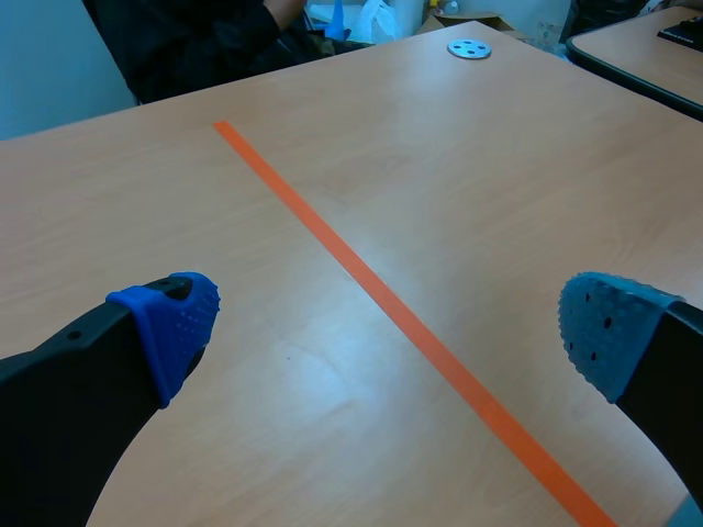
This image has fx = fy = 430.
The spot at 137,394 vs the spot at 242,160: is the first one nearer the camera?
Yes.

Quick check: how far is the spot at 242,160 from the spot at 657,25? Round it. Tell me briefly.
0.90 m or so.

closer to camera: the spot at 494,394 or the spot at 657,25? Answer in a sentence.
The spot at 494,394 is closer.

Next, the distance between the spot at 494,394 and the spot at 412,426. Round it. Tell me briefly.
roughly 0.07 m

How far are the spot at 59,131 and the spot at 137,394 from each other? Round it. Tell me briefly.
Somewhere around 0.57 m.

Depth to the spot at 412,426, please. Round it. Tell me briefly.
0.31 m or so.

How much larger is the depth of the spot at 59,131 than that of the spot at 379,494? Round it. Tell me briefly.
About 0.24 m further away.

